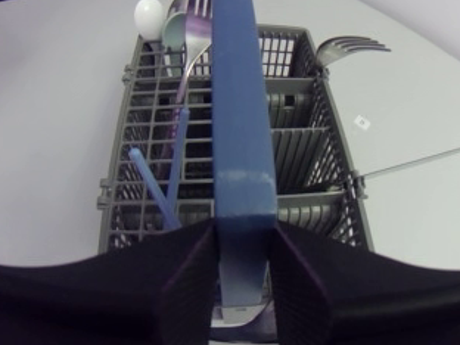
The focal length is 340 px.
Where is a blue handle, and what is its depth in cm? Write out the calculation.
Position in the image: (239, 111)
Edges: (212, 122), (268, 120)
Size in pixels = sqrt((268 - 212)^2 + (122 - 120)^2) = 56 px
Physical size ≈ 1.8 cm
Depth = focal length * physical size / size in pixels = 340 * 1.8 / 56 = 10.9 cm
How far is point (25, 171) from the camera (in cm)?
31.2
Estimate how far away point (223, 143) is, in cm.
10.1
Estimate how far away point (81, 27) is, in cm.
46.8
